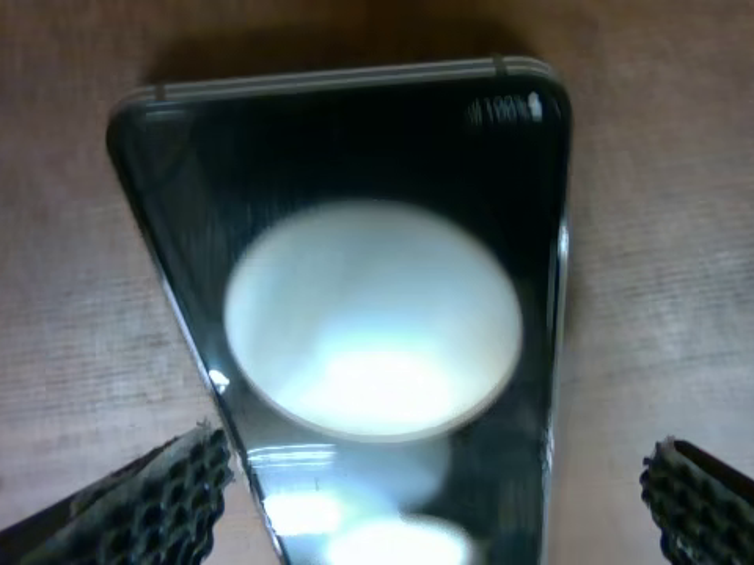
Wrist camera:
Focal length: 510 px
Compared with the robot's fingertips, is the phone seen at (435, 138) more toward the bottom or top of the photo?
top
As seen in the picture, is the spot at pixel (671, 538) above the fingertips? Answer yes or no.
no
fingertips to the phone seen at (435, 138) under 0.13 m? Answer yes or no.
yes
